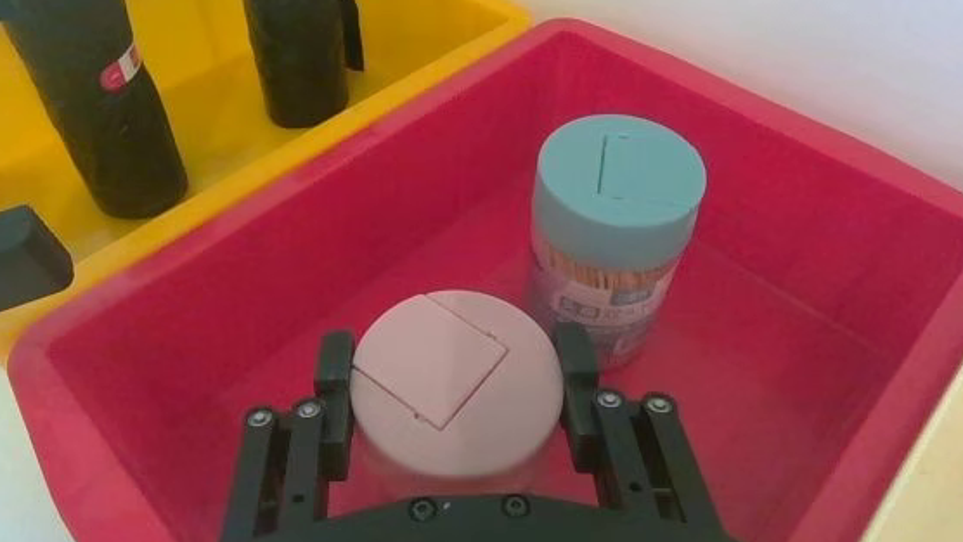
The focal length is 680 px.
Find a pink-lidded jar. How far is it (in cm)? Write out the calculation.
Location: (442, 412)
Opposite edges: (350, 384), (562, 384)
Apparent span = 562 - 350 = 212 px
True span: about 4.9 cm
Distance = focal length * true span / apparent span = 680 * 4.9 / 212 = 15.7 cm
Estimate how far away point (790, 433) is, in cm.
22.9
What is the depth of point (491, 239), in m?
0.288
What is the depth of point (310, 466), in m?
0.138
